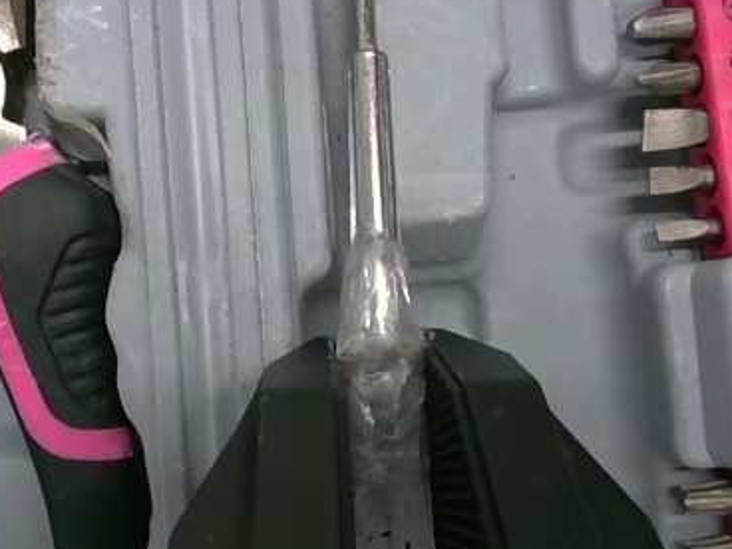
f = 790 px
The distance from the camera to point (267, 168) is 109 mm.
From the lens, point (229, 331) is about 107 mm away.
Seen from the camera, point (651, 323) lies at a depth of 115 mm.
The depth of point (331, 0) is 114 mm.
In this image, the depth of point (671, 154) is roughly 120 mm.
